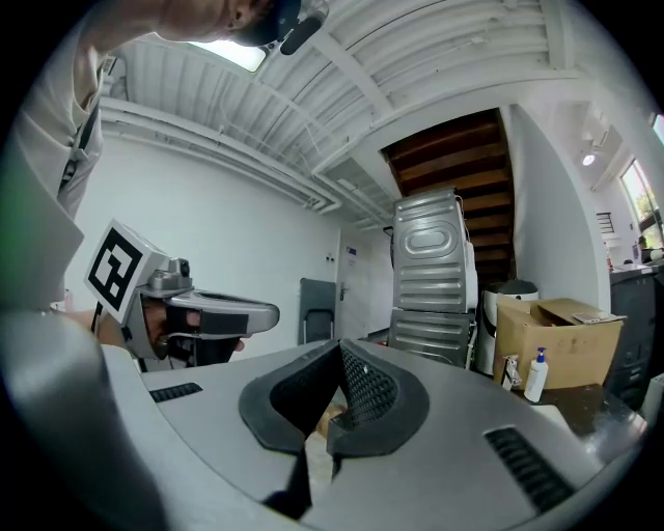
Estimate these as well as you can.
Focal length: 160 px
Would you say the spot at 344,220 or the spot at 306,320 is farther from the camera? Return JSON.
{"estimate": "spot at 344,220"}
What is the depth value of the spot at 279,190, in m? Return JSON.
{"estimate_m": 1.93}
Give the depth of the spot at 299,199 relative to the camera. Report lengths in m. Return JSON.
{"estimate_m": 2.17}
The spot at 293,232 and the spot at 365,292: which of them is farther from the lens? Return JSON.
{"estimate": "spot at 365,292"}
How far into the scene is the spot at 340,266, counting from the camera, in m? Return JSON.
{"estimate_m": 2.77}
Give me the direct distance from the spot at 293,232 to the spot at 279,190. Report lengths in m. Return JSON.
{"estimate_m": 0.61}
